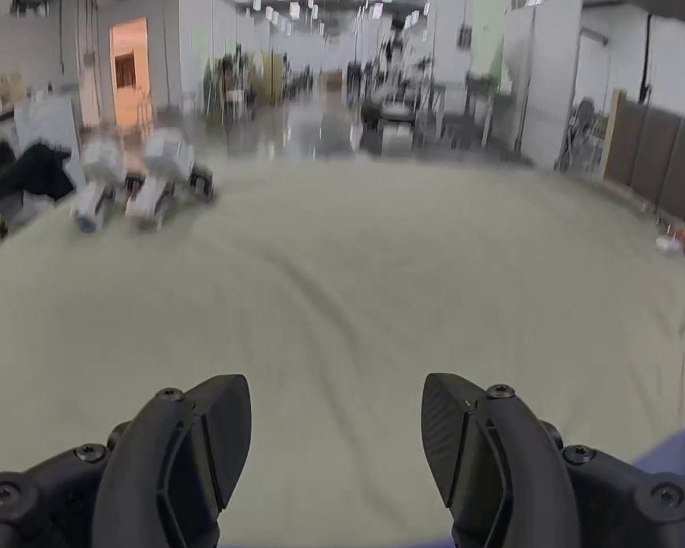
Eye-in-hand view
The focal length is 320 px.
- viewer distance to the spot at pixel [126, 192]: 0.70 m.
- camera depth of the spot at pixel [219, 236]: 0.55 m.
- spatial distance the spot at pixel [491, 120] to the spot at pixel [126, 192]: 4.43 m.
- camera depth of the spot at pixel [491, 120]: 3.75 m.
